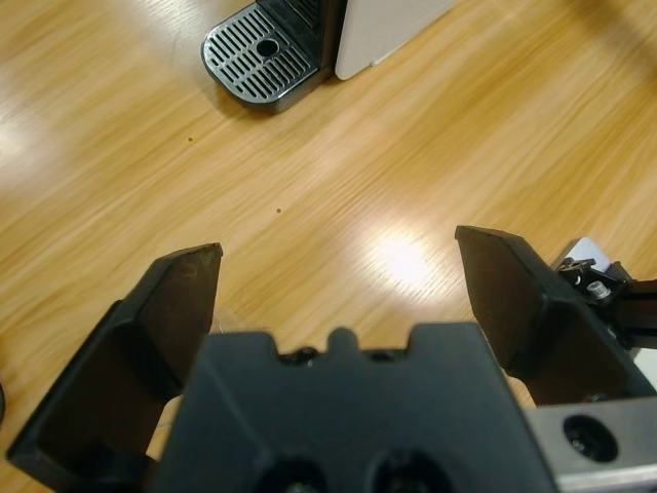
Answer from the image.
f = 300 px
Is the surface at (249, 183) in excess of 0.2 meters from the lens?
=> yes
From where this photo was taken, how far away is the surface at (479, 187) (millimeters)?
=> roughly 302 millimeters
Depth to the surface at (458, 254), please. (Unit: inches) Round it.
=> roughly 11 inches
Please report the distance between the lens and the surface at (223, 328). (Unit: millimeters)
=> roughly 251 millimeters
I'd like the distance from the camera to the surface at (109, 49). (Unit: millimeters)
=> roughly 264 millimeters
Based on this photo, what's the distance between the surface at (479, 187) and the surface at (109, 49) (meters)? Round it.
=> roughly 0.36 meters
